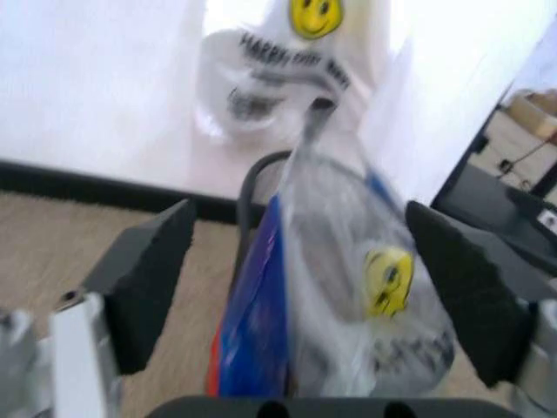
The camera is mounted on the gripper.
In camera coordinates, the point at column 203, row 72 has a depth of 39 centimetres.
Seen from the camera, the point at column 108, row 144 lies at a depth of 47 centimetres.
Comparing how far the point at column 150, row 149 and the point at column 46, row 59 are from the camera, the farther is the point at column 150, row 149.
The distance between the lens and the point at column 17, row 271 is 41 centimetres.
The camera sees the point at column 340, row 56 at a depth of 46 centimetres.
